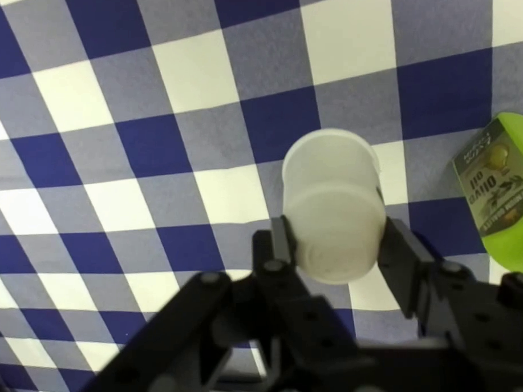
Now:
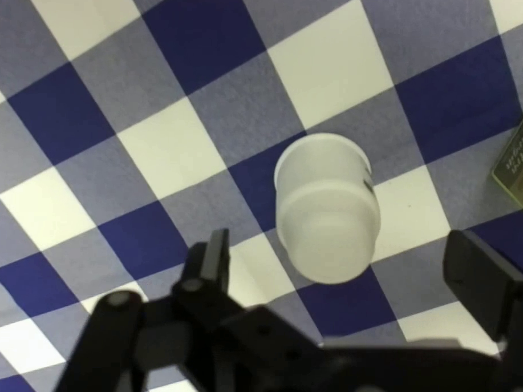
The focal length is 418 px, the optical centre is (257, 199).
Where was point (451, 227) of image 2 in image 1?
[409, 198]
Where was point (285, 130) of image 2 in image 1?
[297, 81]
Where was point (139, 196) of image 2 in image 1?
[158, 106]
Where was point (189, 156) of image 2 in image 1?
[209, 82]
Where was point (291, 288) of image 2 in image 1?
[266, 216]
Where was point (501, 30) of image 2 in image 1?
[494, 44]
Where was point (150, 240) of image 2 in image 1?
[158, 146]
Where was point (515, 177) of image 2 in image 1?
[466, 167]
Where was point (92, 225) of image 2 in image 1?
[110, 121]
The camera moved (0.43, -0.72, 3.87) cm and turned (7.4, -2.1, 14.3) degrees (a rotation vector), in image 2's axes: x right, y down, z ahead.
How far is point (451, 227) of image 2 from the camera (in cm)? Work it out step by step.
Match in image 1: (409, 198)
Lens distortion: small
Corrected for the turn = (409, 198) rotated by (-7.4, 2.1, -14.3) degrees = (428, 212)
Shift in x = 428 - 451 = -23 px
Pixels from centre = 428 - 257 = 171 px
Depth = (focal length * move right - pixels from centre * move ahead) / shift = (418 * 0.43 - 171 * 3.87) / (-23) = (179.74 - 661.77) / (-23) = -482.03 / (-23) = 21.0 cm
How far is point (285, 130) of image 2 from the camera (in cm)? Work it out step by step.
Match in image 1: (297, 81)
Lens distortion: small
Corrected for the turn = (297, 81) rotated by (-7.4, 2.1, -14.3) degrees = (288, 129)
Shift in x = 288 - 285 = 3 px, too small to triangulate
Depth ≈ 20.4 cm
